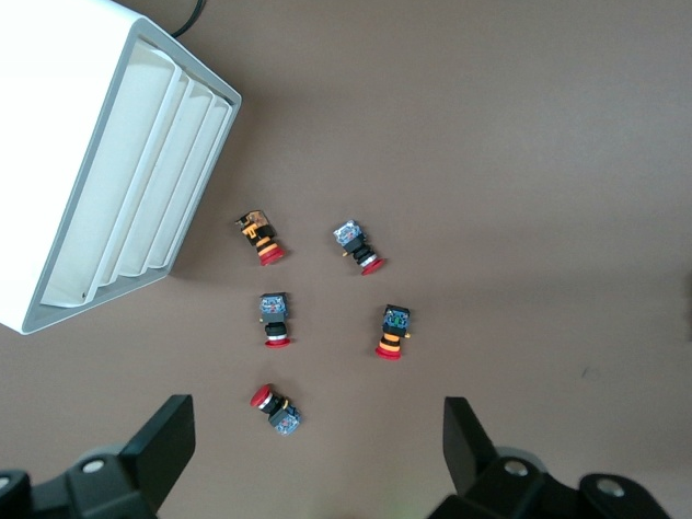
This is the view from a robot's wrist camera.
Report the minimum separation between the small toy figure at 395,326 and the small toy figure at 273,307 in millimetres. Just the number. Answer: 126
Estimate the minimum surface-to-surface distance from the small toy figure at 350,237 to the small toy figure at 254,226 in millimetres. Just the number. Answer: 76
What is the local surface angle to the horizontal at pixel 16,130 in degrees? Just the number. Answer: 3
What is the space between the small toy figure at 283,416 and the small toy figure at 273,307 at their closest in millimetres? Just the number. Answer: 68
